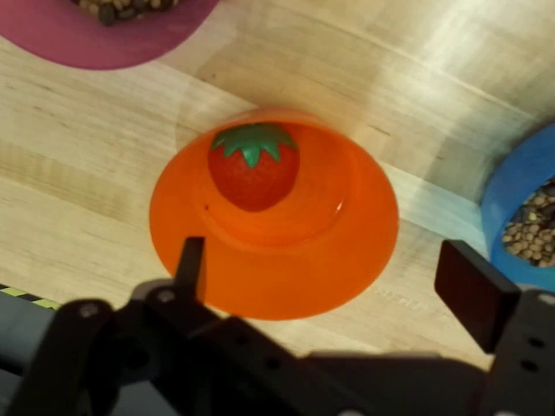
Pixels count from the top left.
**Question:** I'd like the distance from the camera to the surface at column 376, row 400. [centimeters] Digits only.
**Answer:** 8.2

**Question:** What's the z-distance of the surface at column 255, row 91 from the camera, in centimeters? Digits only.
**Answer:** 22.2

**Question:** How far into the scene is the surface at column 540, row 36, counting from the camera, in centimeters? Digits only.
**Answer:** 20.6

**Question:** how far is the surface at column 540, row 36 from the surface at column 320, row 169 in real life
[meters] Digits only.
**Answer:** 0.119

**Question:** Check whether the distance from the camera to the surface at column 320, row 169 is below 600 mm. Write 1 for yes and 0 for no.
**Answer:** 1

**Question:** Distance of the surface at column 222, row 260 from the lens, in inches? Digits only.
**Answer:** 10.2

